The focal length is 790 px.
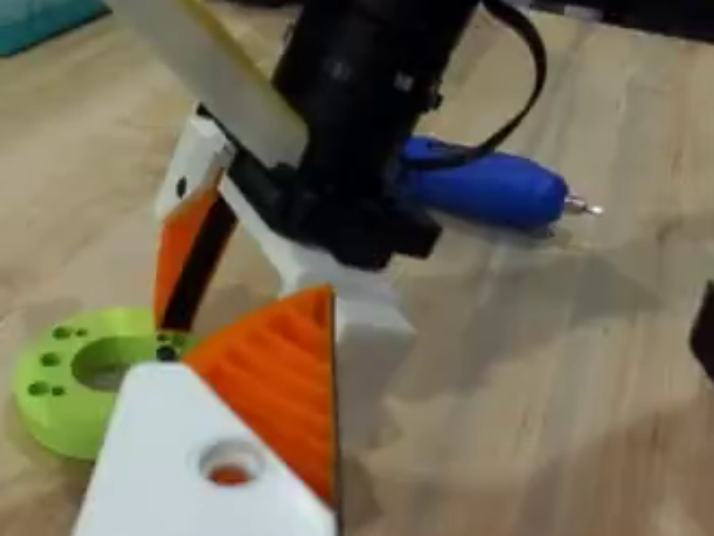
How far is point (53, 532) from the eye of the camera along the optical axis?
1.027 ft

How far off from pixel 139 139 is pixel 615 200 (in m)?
0.354

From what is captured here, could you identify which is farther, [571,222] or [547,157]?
[547,157]

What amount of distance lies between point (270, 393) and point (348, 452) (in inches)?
9.50

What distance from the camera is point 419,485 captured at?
1.151 ft

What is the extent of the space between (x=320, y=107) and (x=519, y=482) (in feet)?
0.638

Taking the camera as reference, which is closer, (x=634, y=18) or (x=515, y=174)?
(x=515, y=174)

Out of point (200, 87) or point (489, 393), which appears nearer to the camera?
point (200, 87)

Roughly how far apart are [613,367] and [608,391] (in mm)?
21

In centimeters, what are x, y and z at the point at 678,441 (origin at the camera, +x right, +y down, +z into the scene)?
(15.5, 8.4, 38.7)

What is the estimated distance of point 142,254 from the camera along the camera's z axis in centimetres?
47.2

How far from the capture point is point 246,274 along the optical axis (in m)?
0.465

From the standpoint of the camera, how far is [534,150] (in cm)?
63.3

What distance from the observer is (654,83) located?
77.4 cm

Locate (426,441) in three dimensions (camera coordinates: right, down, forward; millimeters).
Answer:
(32, 81, 372)

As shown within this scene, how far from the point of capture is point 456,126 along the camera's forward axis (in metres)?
0.658

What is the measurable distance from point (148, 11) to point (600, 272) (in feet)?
1.180

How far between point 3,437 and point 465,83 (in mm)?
525

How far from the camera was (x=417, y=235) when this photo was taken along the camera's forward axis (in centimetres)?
28.5

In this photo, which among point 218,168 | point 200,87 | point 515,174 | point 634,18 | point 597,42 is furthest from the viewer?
point 634,18

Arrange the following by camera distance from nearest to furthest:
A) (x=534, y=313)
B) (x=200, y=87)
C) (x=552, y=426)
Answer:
(x=200, y=87) < (x=552, y=426) < (x=534, y=313)

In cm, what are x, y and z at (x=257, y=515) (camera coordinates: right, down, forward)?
(-1.3, 3.1, 10.0)

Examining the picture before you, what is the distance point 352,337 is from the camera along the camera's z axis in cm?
25.4
